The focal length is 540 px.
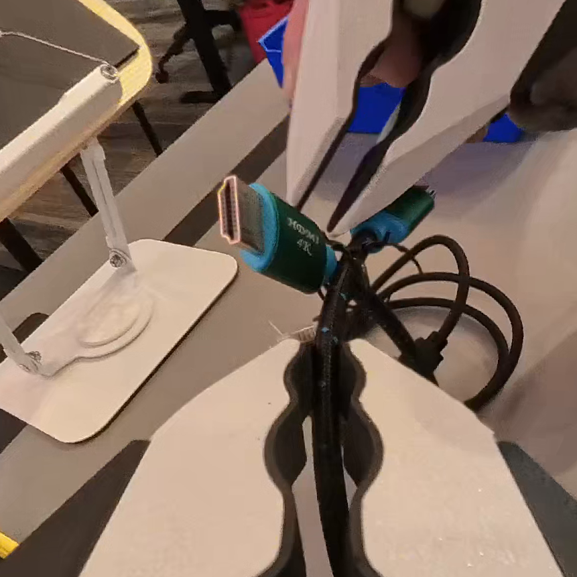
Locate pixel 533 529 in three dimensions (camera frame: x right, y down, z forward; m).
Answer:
(0.035, 0.034, 0.070)

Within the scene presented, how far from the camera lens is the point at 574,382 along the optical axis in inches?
12.81

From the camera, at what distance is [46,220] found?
2540mm

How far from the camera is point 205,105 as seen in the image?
9.652 feet

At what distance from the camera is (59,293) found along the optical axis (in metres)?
0.594

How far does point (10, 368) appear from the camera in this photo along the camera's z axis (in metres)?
0.516

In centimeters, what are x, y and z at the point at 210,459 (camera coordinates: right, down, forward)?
(-1.3, 2.9, 8.7)

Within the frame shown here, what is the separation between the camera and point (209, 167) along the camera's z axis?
697 millimetres

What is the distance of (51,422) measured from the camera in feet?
1.454

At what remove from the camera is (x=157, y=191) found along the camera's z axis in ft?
2.280

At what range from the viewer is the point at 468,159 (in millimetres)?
545
